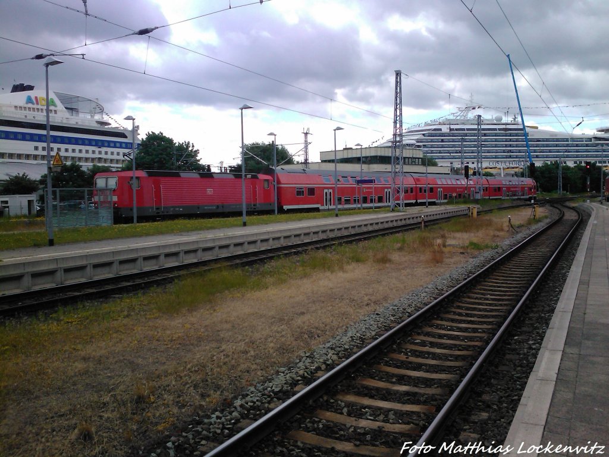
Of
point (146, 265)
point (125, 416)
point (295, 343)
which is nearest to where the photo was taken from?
point (125, 416)

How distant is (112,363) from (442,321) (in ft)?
20.4

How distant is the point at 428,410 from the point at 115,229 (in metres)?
23.6

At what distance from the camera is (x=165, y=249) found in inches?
688

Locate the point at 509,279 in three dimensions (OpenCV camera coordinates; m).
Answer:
(6.15, 1.53, 14.63)

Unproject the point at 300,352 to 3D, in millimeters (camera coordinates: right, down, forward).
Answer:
(-72, 2015, 7926)

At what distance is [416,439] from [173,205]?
101 ft

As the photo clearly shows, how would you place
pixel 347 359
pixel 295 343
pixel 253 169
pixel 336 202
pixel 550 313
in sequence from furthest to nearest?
pixel 253 169
pixel 336 202
pixel 550 313
pixel 295 343
pixel 347 359

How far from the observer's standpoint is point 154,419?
5598 mm

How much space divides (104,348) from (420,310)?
20.4ft

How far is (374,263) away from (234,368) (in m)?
11.5

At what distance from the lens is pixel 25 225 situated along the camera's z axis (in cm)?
2928

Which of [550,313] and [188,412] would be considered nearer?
[188,412]

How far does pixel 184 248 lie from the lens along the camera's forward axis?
18.1 meters

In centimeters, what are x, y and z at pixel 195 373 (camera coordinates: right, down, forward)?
(-157, 209, 704)

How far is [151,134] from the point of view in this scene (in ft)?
227

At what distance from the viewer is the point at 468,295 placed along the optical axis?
1230cm

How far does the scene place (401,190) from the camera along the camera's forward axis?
44625 millimetres

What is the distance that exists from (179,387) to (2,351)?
12.0 feet

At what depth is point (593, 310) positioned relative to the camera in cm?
968

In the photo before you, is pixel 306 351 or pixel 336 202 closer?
pixel 306 351

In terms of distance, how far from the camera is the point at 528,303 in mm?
11148

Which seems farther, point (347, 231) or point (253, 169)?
point (253, 169)
